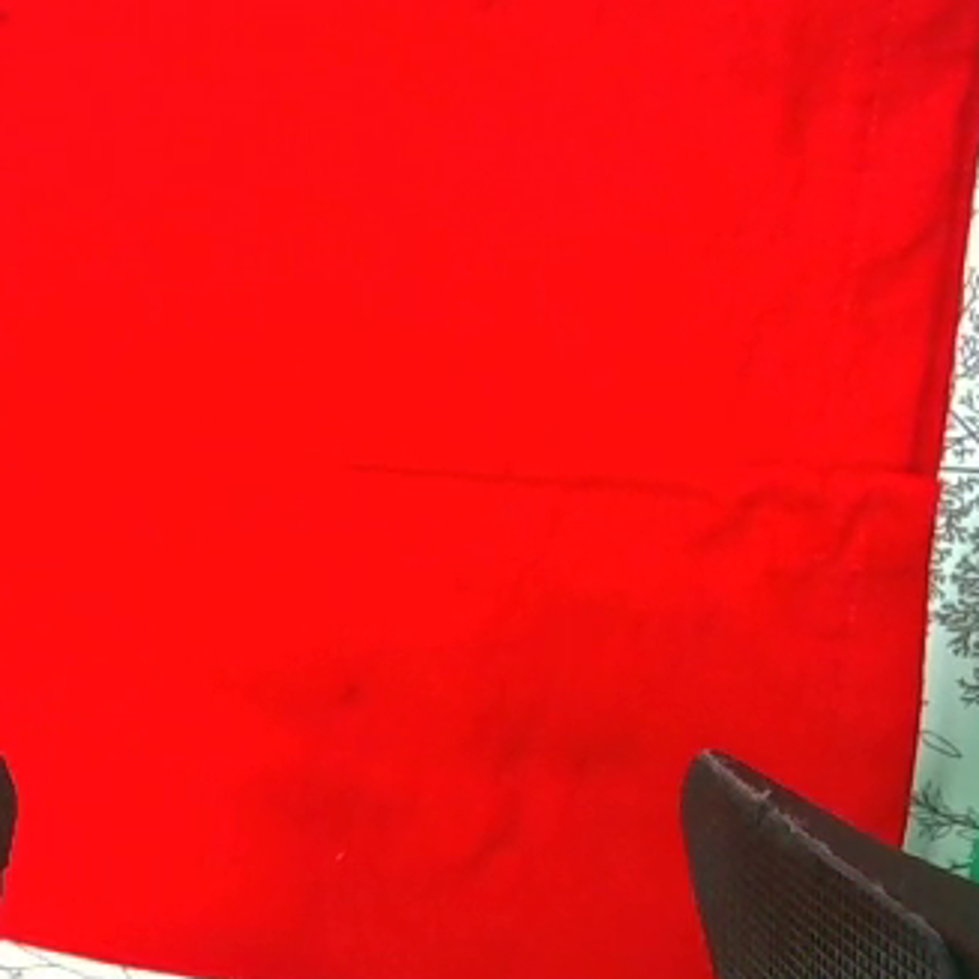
[request] What distance lies between the cloth at 309,375 and the tips of the gripper (centimetres)?
[reply] 12.1cm
